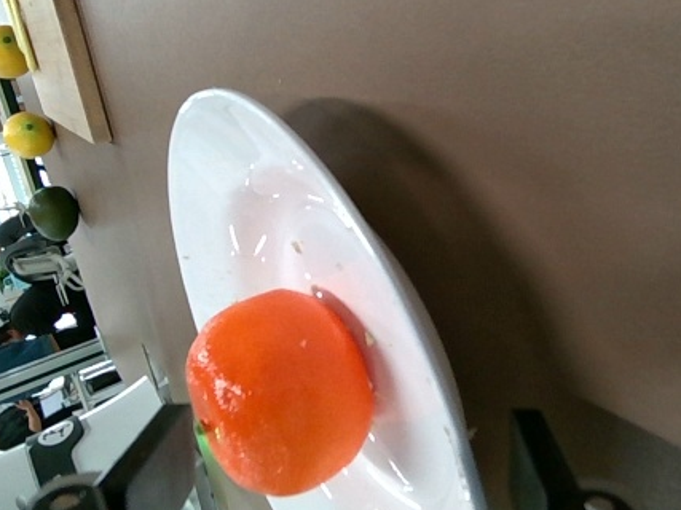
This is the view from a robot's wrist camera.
Do we move right or left to line up with the orange at pixel (276, 375)? Tell me briefly.
Answer: I'd say left.
Need depth of the orange at pixel (276, 375) from the camera. Tell me briefly.
Answer: The camera is 0.201 metres from the orange at pixel (276, 375).
How far is the plate at pixel (262, 217) from me, looking through this camera? Tell me briefly.
Answer: Its depth is about 0.254 metres.
